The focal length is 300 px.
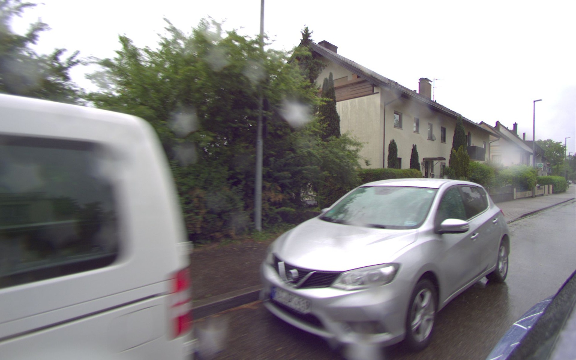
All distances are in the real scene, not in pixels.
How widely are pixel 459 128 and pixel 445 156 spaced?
2979 mm

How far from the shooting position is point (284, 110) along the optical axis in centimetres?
716

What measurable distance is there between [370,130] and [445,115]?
1079 cm

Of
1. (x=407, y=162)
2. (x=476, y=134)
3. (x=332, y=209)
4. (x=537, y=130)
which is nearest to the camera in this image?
(x=332, y=209)

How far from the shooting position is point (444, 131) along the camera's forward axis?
25.5 meters

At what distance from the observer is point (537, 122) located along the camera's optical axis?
2730 cm

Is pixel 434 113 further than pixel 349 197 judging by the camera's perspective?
Yes

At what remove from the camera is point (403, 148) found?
19594 mm

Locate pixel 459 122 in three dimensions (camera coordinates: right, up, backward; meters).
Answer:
(13.73, 4.09, -23.27)

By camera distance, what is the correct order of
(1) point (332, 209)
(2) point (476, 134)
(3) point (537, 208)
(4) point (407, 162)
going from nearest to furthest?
(1) point (332, 209) → (3) point (537, 208) → (4) point (407, 162) → (2) point (476, 134)

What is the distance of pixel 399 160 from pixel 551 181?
3291 centimetres

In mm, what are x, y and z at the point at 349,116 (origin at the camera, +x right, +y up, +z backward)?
(4154, 3657, -18949)

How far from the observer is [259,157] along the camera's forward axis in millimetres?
8076

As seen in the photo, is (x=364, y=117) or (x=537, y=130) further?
(x=537, y=130)

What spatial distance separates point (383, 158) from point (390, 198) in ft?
44.3

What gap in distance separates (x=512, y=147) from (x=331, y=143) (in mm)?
50588

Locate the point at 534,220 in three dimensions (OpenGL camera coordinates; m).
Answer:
(9.59, -1.61, -11.39)

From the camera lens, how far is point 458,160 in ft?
60.0

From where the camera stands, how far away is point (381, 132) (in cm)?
1741

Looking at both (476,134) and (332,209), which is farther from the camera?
(476,134)

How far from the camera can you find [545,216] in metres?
12.7

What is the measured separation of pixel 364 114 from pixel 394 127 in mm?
2207

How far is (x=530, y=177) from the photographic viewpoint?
26696 mm
